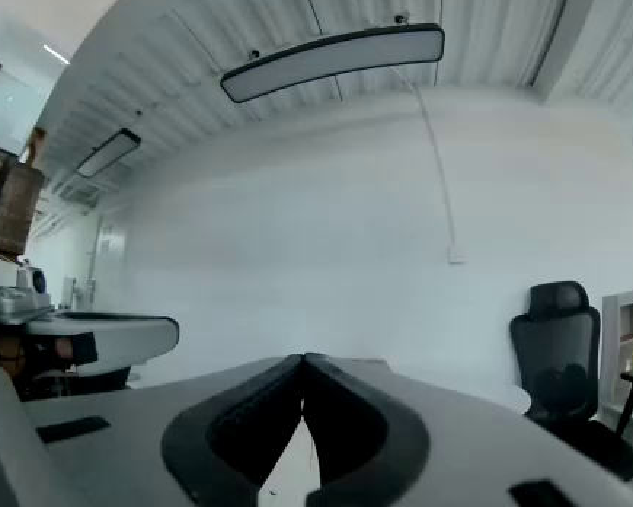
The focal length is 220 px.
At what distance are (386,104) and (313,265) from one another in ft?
3.97

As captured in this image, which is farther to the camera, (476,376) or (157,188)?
(157,188)

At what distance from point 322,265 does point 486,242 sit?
2.943 ft

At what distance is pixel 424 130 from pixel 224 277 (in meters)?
1.61

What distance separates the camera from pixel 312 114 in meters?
1.47

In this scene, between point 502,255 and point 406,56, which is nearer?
point 406,56

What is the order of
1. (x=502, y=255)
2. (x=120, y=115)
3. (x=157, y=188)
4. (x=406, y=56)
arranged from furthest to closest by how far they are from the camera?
(x=157, y=188) → (x=120, y=115) → (x=502, y=255) → (x=406, y=56)

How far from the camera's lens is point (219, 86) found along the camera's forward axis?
4.134 feet

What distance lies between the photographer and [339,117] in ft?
4.58

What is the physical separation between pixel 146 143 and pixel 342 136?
196.8 centimetres

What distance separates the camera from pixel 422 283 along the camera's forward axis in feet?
3.50

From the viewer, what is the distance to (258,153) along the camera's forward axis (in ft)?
5.05

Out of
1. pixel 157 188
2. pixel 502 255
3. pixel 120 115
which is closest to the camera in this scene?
pixel 502 255

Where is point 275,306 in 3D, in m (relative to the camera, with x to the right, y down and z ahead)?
(-0.238, 0.314, 1.271)

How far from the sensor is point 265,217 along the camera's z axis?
4.609 feet

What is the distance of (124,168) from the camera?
2118 millimetres

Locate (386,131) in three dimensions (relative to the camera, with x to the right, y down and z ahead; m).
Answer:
(0.455, -0.776, 1.273)

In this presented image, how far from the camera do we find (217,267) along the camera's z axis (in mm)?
1447

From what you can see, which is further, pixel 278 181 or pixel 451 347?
pixel 278 181

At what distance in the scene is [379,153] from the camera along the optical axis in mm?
1261

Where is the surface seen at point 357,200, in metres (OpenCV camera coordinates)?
(0.238, -0.307, 1.247)

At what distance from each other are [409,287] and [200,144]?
2103 millimetres

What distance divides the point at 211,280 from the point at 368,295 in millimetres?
1047
